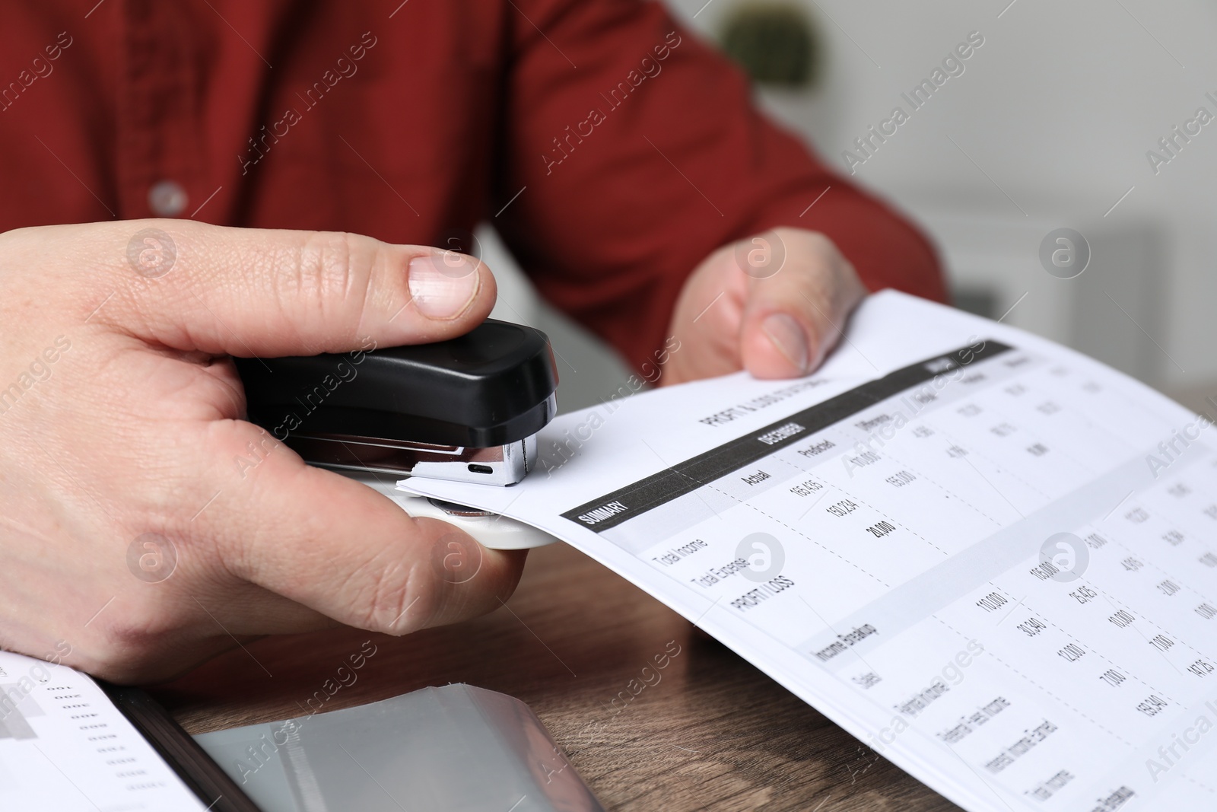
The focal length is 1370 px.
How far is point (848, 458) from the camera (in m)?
0.30
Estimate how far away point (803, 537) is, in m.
0.28
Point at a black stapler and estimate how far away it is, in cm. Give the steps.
Position in the image: (419, 416)
Opposite edges: (246, 397), (548, 421)
Span in the image = √((548 − 246)² + (421 − 397)²) = 303 px
Actual span ≈ 6.2 cm
Distance from the camera = focal length × actual span ÷ span in the image = 1370 × 6.2 ÷ 303 = 28.0 cm
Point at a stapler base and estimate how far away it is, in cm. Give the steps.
Position in the image: (459, 515)
Opposite edges: (338, 471), (551, 542)
Span in the image = √((551 − 338)² + (542 − 471)²) = 225 px
Actual span ≈ 4.6 cm
Distance from the camera = focal length × actual span ÷ span in the image = 1370 × 4.6 ÷ 225 = 28.0 cm
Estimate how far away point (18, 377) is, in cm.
27.5
